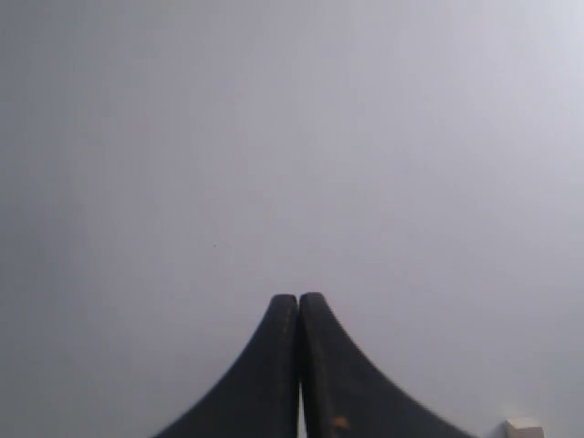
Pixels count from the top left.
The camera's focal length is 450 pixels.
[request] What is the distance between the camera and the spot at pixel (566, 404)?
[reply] Looks like 70.3 cm.
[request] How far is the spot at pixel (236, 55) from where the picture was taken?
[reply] Its depth is about 78.7 cm.
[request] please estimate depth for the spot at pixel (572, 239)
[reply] The camera is 73.7 cm from the spot at pixel (572, 239).
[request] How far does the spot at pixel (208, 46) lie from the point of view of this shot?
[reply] Approximately 79.1 cm.
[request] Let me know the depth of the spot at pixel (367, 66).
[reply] The spot at pixel (367, 66) sits about 77.8 cm away.
